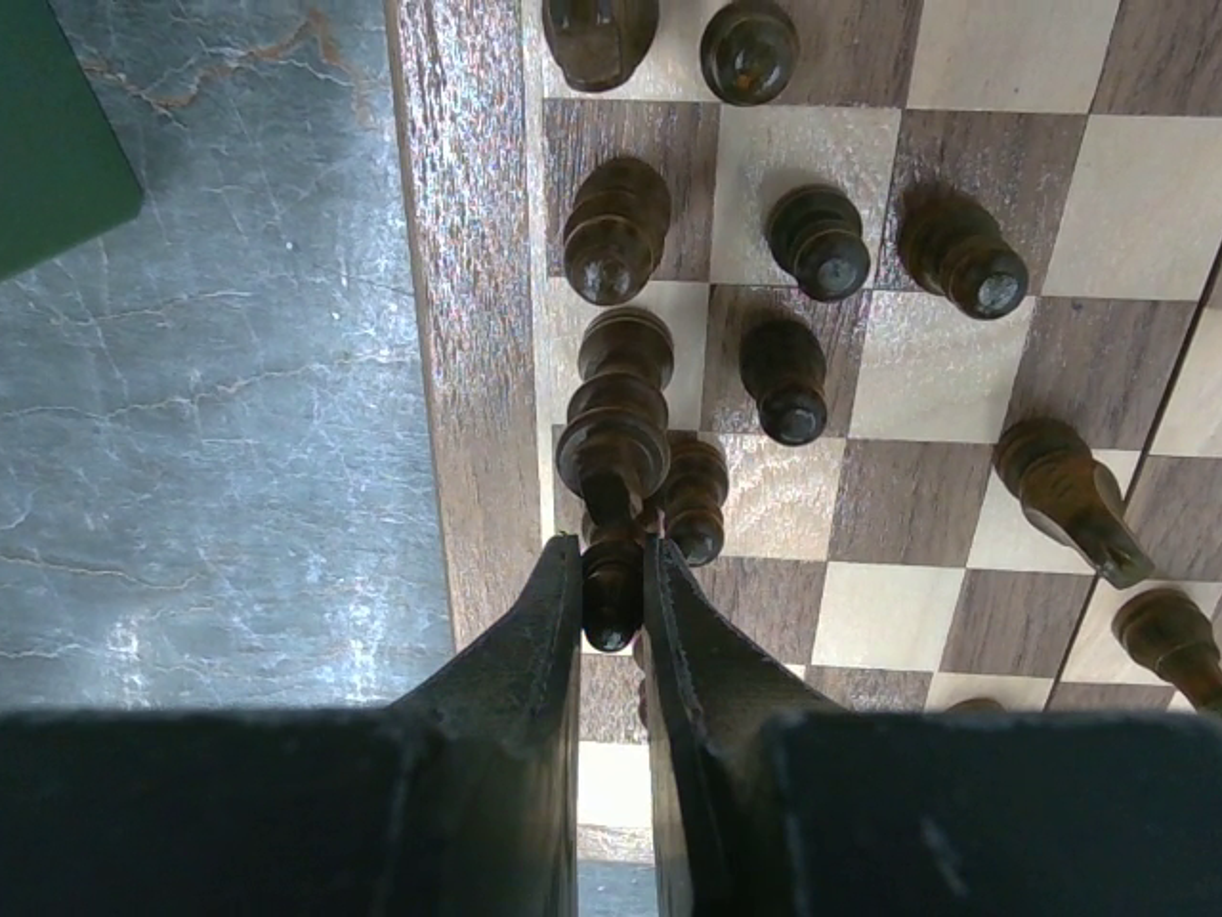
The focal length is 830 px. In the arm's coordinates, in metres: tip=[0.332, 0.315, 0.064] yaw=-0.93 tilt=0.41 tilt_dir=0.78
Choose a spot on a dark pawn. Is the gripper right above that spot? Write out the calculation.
Dark pawn: pixel (812, 228)
Spot straight below the gripper: (624, 485)
Error right in the picture ≈ 0.032 m
Error up in the picture ≈ 0.057 m
Picture right, in the arm's axes = (cos(yaw), sin(yaw)) = (cos(-0.93), sin(-0.93)) = (0.598, -0.802)
Picture up, in the arm's axes = (-sin(yaw), cos(yaw)) = (0.802, 0.598)
Move = error right × picture right + error up × picture up = 0.032 × (0.598, -0.802) + 0.057 × (0.802, 0.598) = (0.065, 0.008) m
Target = tip + move = (0.332, 0.315) + (0.065, 0.008) = (0.397, 0.323) m
Length of the move = √(0.065² + 0.008²) = 0.065 m
Lined up (within 0.02 m)? 0.065 ≥ 0.02, so no
